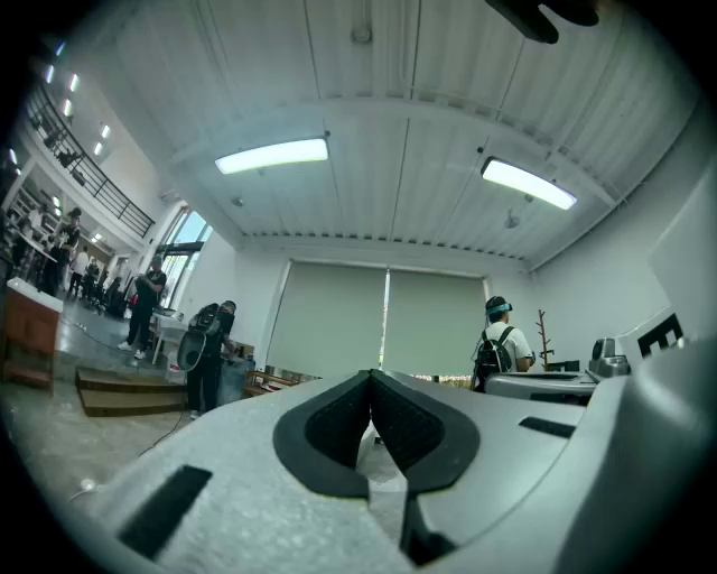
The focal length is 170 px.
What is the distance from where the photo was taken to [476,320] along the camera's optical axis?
2.410 meters

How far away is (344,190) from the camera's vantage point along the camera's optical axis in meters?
1.782

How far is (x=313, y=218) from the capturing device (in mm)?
2262

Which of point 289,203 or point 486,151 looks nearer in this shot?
point 486,151

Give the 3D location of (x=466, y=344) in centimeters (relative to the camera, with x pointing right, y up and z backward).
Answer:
(155.3, -86.5, -228.5)

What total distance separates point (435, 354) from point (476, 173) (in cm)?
231.6

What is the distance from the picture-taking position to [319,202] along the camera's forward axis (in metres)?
1.980

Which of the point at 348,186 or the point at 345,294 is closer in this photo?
the point at 348,186

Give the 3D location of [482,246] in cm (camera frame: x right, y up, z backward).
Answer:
(189.9, 67.4, -237.7)

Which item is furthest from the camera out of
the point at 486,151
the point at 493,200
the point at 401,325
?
the point at 401,325

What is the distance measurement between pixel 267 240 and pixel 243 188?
1.062 meters

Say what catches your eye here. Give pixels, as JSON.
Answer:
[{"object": "backpack", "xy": [495, 350]}]

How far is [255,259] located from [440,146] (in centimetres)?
307.2

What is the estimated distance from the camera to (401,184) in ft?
5.358

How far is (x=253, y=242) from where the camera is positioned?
2713 millimetres

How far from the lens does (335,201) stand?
1.946 meters

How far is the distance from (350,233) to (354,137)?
4.673ft

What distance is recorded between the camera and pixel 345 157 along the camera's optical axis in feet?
4.590
